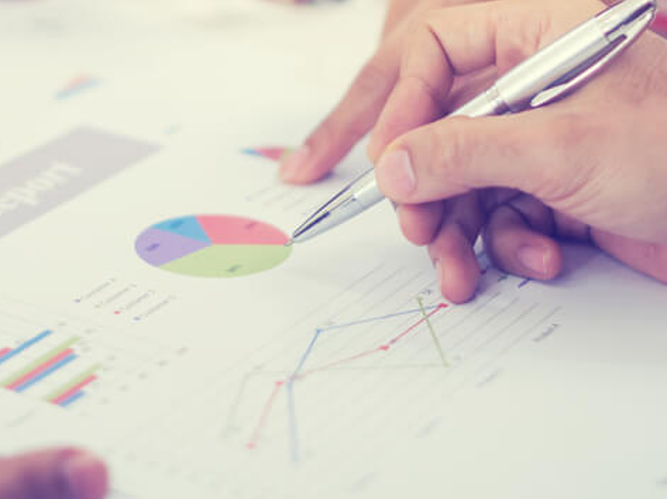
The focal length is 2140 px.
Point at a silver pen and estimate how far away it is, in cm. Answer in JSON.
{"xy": [516, 93], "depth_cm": 62.6}
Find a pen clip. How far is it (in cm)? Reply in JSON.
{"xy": [581, 74], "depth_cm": 62.3}
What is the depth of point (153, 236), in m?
0.65
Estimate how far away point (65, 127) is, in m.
0.72
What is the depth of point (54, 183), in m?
0.68
